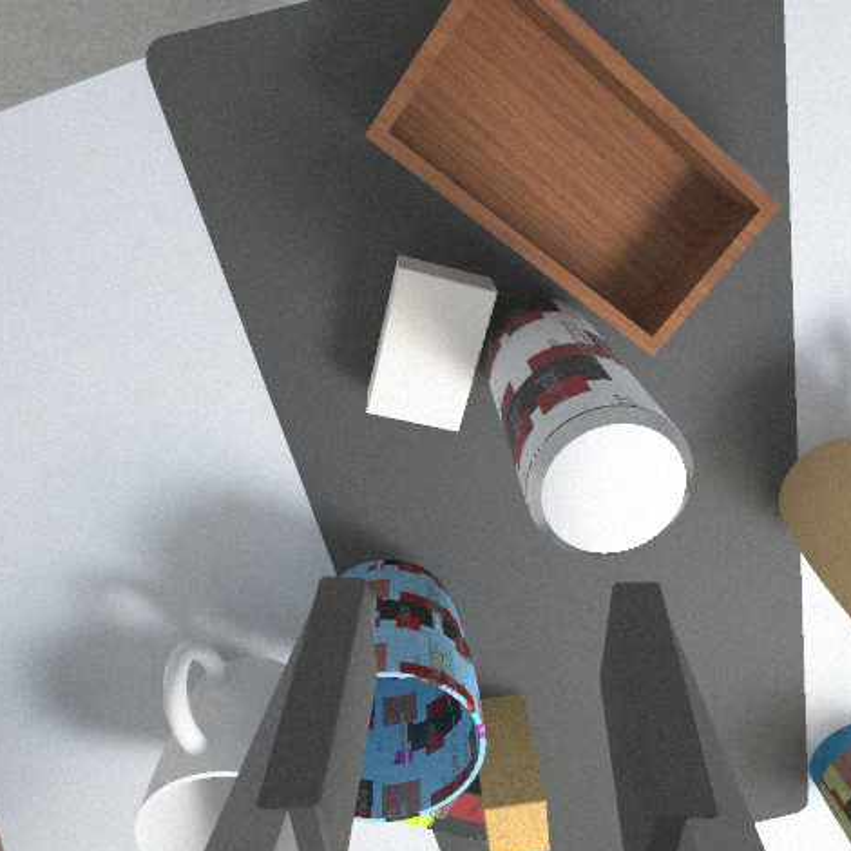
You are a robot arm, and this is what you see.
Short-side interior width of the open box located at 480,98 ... 64 millimetres
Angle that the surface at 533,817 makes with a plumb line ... 90 degrees
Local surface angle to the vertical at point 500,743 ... 0 degrees
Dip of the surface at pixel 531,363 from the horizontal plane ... 90 degrees
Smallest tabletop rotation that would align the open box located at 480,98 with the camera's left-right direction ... 35 degrees
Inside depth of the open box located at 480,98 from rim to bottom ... 31 millimetres
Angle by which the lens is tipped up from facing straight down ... 24 degrees
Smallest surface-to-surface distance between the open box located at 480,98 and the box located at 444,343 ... 18 millimetres
